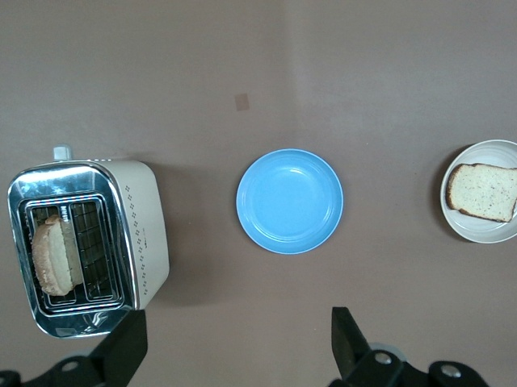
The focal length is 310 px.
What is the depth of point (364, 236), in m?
0.616
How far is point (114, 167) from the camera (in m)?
0.446
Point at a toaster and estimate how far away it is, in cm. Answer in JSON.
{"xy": [107, 199], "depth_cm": 41.6}
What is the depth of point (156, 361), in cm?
64.2
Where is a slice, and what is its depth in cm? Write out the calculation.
Position in the image: (481, 189)
Endpoints: (478, 217), (486, 165)
Span in the image = √((486 − 478)² + (217 − 165)²) = 53 px
Actual span ≈ 10.1 cm
Distance from the camera = focal length × actual span ÷ span in the image = 310 × 10.1 ÷ 53 = 59.1 cm
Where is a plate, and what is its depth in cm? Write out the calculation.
Position in the image: (289, 193)
Endpoints: (237, 201), (343, 201)
Span in the image = 343 − 237 = 106 px
Actual span ≈ 20.0 cm
Distance from the camera = focal length × actual span ÷ span in the image = 310 × 20.0 ÷ 106 = 58.5 cm
